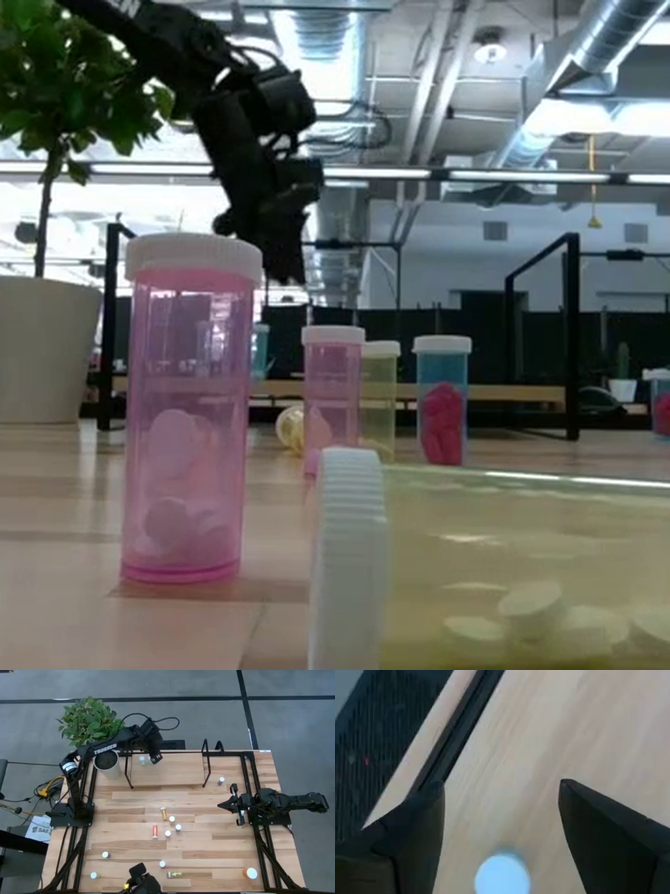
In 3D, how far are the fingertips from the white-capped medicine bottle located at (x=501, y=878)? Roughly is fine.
about 71 millimetres
